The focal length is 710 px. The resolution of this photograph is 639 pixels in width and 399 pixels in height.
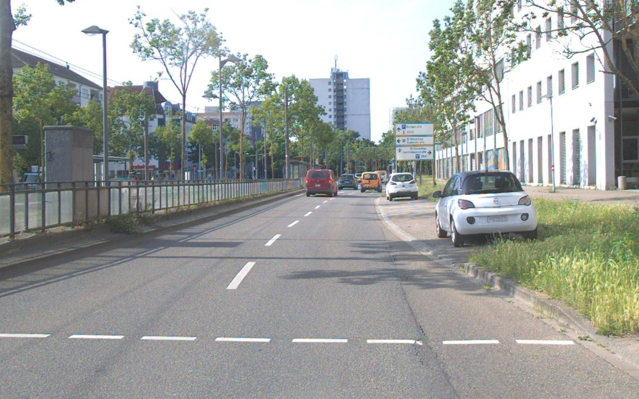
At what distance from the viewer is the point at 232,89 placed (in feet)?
123

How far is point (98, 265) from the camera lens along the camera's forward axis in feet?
40.2

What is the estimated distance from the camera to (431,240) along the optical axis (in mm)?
15791

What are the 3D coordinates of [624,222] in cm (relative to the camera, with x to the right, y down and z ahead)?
(565, 41, 1320)

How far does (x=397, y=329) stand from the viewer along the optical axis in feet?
23.5

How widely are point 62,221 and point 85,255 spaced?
51.7 inches

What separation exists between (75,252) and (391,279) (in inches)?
246

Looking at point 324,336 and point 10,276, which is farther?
point 10,276

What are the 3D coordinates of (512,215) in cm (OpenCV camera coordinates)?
(385, 31, 1426)

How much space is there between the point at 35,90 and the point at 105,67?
2264 cm

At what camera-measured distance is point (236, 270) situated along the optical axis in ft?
37.5

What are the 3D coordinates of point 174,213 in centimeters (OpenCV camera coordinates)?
(-453, 41, 2239)

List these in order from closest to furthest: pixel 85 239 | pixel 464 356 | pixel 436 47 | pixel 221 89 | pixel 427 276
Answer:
1. pixel 464 356
2. pixel 427 276
3. pixel 85 239
4. pixel 436 47
5. pixel 221 89

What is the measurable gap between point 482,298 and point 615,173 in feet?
101

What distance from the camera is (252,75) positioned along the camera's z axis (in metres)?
38.1

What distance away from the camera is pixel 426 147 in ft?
165

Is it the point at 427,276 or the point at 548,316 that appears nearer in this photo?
the point at 548,316

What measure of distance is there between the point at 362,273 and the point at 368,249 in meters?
3.37

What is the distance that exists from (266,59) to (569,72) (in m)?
16.9

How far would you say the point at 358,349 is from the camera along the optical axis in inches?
258

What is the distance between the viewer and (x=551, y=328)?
6.99m

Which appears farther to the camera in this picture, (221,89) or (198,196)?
(221,89)

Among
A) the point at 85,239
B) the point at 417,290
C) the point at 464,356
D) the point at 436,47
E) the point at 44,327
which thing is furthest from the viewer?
the point at 436,47
